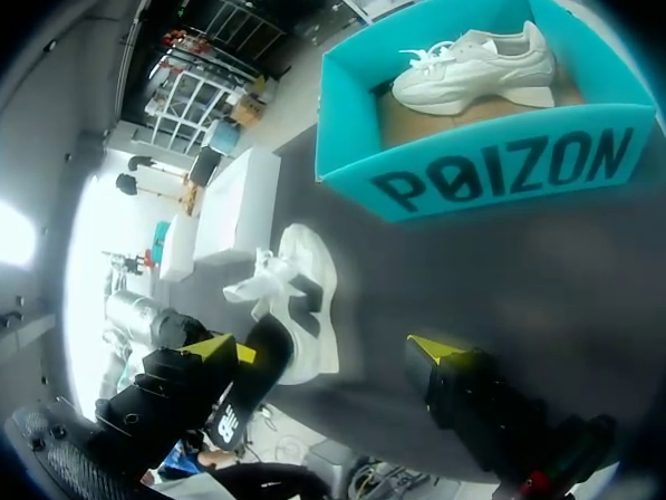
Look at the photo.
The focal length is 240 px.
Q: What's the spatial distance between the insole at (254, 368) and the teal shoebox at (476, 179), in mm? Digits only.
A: 380
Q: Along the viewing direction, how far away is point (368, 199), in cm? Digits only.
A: 28.0
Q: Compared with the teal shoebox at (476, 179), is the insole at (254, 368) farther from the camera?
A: yes
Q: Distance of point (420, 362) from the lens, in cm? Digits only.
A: 8.7
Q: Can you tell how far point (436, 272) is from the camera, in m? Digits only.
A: 0.293
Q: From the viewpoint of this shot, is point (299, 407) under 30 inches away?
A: yes
